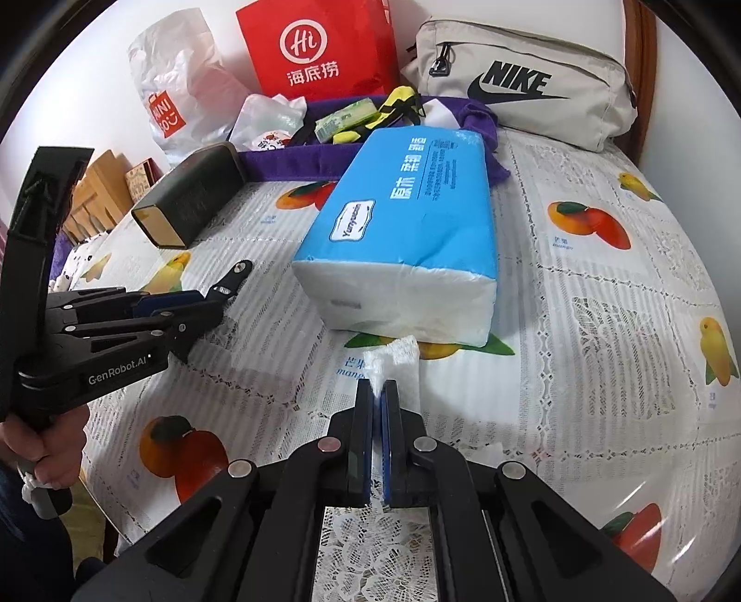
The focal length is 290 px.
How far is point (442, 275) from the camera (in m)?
0.104
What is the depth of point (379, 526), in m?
0.098
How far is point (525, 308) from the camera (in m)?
0.150
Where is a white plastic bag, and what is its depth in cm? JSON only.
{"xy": [212, 103], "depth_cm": 33.4}
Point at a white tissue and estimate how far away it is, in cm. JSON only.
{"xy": [394, 360], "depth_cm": 13.7}
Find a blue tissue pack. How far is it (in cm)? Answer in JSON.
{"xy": [397, 255], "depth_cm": 10.8}
